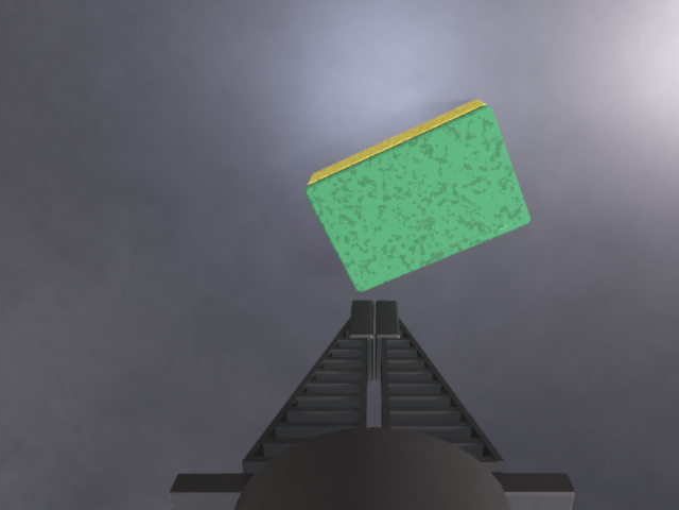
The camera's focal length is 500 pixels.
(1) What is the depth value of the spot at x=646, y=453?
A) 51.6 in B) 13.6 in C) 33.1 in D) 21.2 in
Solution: B
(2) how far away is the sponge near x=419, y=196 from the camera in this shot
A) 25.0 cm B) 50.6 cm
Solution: A
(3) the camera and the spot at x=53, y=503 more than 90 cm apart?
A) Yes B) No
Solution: B
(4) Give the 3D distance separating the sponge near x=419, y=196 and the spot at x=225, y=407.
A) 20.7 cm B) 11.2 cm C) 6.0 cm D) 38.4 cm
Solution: A
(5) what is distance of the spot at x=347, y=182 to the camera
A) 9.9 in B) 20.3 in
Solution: A
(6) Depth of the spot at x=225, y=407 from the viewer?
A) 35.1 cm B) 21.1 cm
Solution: A
